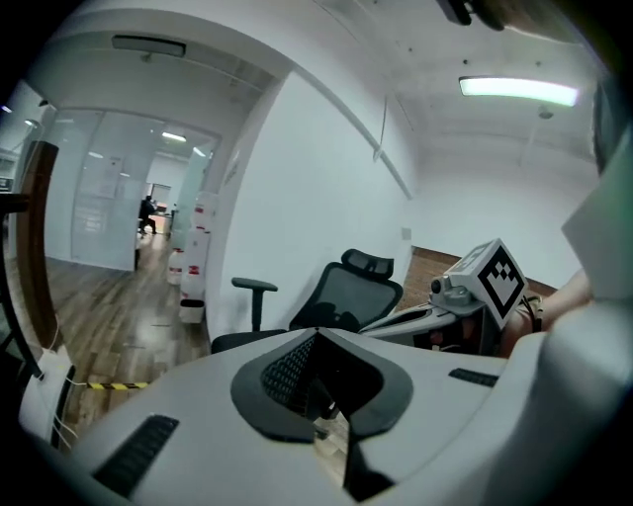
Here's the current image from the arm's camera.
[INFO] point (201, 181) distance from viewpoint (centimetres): 188
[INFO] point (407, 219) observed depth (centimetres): 212
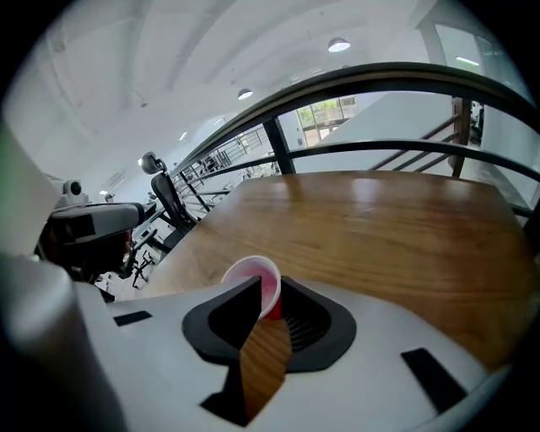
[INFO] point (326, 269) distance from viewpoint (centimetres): 19
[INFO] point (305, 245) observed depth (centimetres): 24
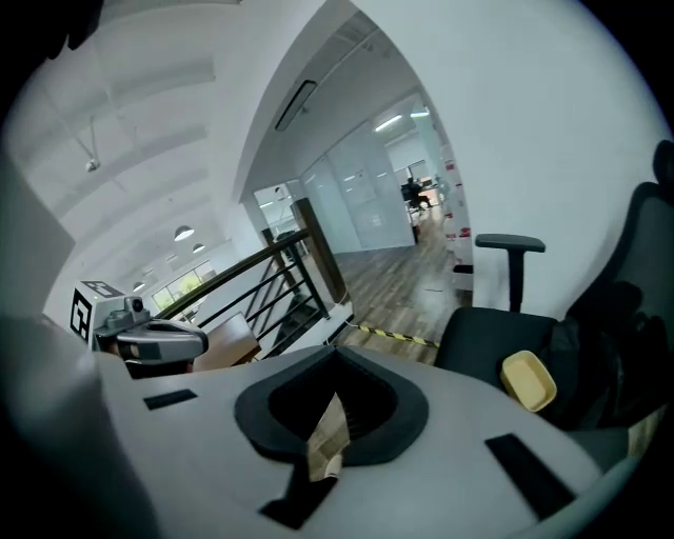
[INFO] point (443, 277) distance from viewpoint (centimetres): 160
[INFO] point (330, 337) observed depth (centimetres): 142
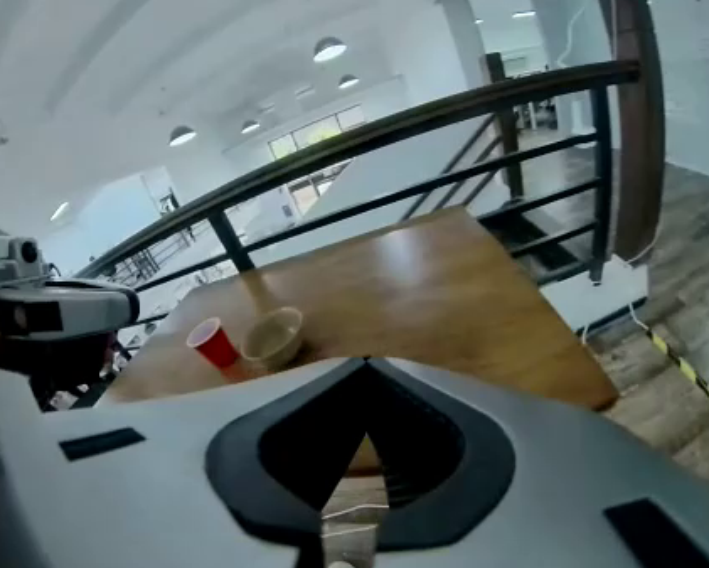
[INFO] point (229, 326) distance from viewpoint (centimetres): 60
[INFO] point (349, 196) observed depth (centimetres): 214
